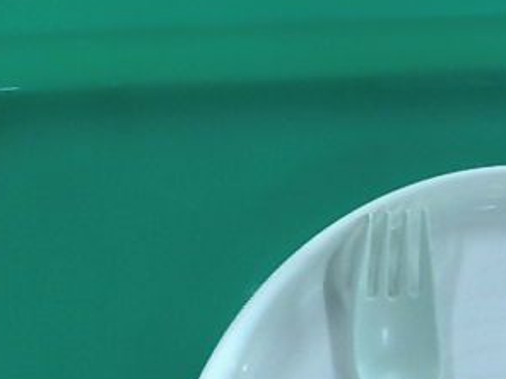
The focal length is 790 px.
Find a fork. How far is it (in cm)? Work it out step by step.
Pixel: (397, 347)
Endpoints: (355, 359), (440, 352)
Size in pixels = sqrt((440 - 355)^2 + (359 - 352)^2) = 85 px
Actual size ≈ 2.2 cm
Distance = focal length * actual size / size in pixels = 790 * 2.2 / 85 = 20.4 cm
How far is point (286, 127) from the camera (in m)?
0.222
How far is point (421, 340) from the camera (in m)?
0.207
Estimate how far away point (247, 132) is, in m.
0.221
